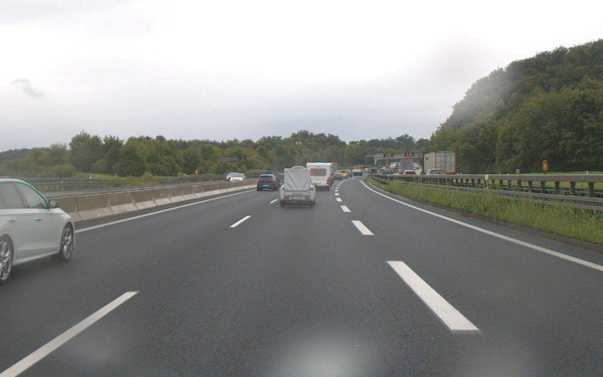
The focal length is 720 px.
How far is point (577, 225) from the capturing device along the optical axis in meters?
17.9

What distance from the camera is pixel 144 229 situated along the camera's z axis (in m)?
20.3

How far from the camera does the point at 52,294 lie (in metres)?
9.38

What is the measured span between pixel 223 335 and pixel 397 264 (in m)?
6.17

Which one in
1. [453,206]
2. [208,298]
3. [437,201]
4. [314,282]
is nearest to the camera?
[208,298]

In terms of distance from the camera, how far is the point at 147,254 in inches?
546

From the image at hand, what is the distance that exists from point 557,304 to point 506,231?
1203cm

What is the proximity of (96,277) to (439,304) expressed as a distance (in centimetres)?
527

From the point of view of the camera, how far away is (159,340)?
670cm

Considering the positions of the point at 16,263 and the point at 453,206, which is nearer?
the point at 16,263

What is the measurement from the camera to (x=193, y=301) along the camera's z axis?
350 inches

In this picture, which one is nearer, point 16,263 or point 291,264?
point 16,263

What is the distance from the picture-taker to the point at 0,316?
7.92 metres

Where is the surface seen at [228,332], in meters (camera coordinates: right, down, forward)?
(-0.71, 1.34, 7.06)

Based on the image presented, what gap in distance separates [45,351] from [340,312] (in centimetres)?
327

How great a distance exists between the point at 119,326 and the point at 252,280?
3.33m

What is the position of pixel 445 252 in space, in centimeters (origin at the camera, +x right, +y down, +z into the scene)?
(294, 124, 1460)

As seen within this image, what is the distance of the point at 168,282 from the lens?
10.4m

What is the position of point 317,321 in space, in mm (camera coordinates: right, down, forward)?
(174, 1348, 7671)

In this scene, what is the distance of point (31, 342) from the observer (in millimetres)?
6712

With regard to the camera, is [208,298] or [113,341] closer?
[113,341]

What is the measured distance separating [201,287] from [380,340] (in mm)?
3843

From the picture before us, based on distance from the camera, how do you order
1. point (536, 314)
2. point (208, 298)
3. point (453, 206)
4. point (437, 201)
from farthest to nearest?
point (437, 201), point (453, 206), point (208, 298), point (536, 314)
